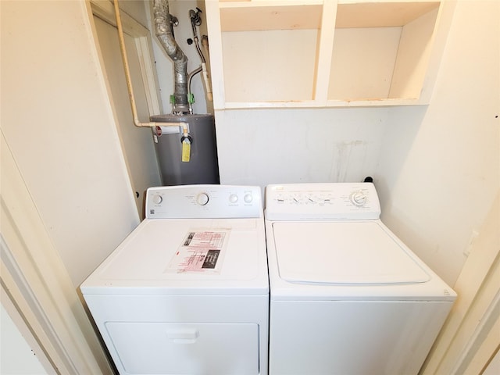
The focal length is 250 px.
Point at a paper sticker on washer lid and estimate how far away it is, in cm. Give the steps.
Pixel: (200, 252)
Endpoints: (166, 271), (230, 230)
Span in the image = √((230 − 166)² + (271 − 230)²) = 76 px
Real span ≈ 34.1 cm
Depth = focal length × real span ÷ span in the image = 250 × 34.1 ÷ 76 = 112.2 cm
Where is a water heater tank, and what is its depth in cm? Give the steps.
Pixel: (198, 151)
Endpoints: (185, 114), (191, 183)
Span in the image = √((191 − 185)² + (183 − 114)²) = 69 px
Real span ≈ 48.0 cm
Depth = focal length × real span ÷ span in the image = 250 × 48.0 ÷ 69 = 173.9 cm
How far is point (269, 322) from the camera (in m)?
0.988
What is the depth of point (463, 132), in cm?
98.8
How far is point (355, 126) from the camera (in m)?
1.486
